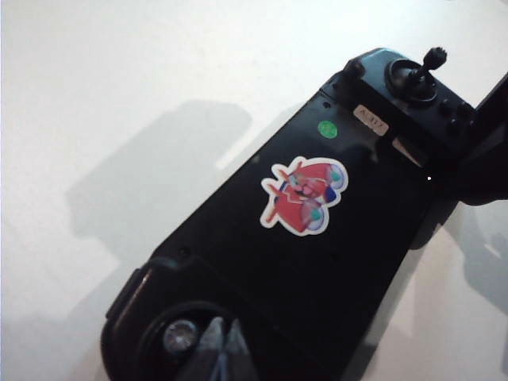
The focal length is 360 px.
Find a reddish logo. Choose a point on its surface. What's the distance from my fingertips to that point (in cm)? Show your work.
Where the fingertips would meet: pixel (225, 335), depth ≈ 9.5 cm
Reddish logo: pixel (307, 186), depth ≈ 16.1 cm
Ahead = object depth - fingertip depth = 16.1 - 9.5 = 6.6 cm
Right of the fingertips ≈ 3.0 cm
Down from the fingertips ≈ -4.0 cm
Total distance = sqrt(ahead^2 + right^2 + down^2) = sqrt(6.6^2 + 3.0^2 + (-4.0)^2) = 8.3 cm
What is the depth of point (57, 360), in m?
0.130
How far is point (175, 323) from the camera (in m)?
0.112
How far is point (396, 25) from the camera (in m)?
0.286
